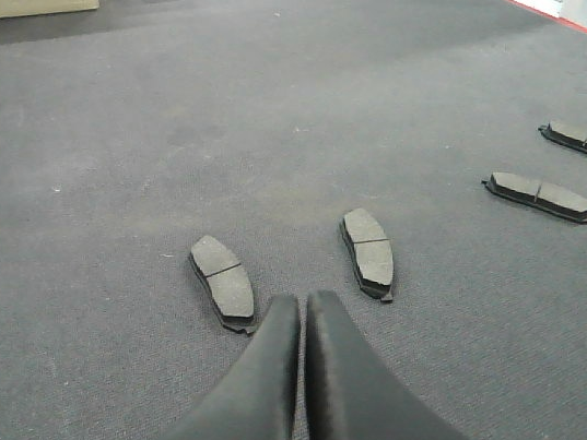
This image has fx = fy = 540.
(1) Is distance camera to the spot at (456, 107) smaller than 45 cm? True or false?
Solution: false
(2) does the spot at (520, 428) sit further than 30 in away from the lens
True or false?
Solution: false
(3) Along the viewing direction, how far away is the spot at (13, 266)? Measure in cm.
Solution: 46.6 cm
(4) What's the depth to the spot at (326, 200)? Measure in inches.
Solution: 21.5 in
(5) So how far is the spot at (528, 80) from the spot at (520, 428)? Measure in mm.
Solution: 563 mm
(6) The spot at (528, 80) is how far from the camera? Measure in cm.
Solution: 77.1 cm
